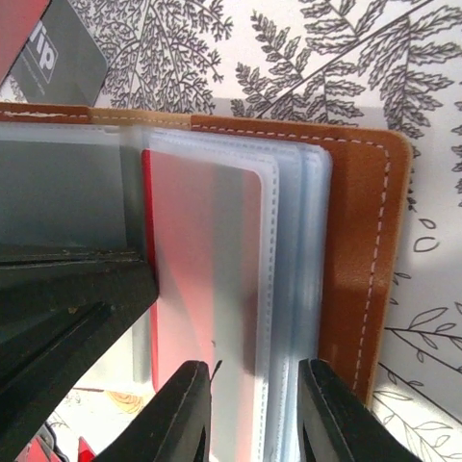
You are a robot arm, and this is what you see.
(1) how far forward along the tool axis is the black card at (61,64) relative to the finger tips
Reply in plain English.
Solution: 93 mm or so.
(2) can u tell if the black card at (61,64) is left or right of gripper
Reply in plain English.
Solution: Left!
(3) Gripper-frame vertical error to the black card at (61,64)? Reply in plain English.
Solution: Offset is 63 mm up.
